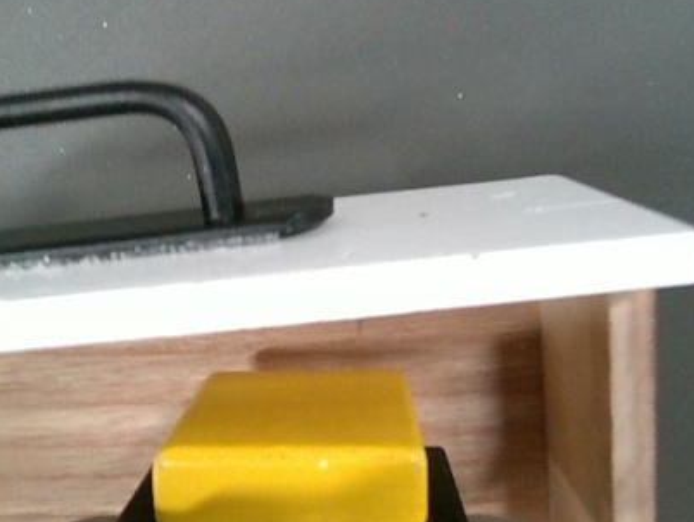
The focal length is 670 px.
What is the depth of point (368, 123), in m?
0.289
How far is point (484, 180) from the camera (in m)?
0.295
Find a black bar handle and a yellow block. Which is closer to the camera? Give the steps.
Black bar handle: pixel (180, 106), depth ~ 13.9 cm
Yellow block: pixel (290, 476), depth ~ 11.8 cm
Depths: 11.8 < 13.9
Closer to the camera: yellow block
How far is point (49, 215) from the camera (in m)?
0.298
